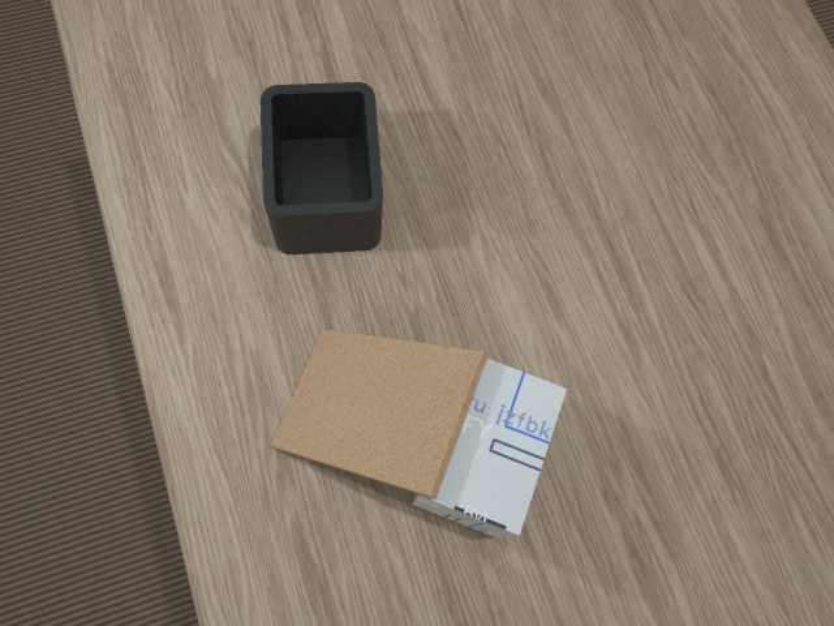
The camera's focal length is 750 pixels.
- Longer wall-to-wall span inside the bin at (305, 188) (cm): 9.3 cm
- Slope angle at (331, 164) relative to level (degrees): 0°
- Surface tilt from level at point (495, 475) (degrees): 0°
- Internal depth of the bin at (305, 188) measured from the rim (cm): 6.7 cm
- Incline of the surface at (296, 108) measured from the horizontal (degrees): 90°
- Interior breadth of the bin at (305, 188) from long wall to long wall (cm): 7.0 cm
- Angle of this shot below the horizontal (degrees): 72°
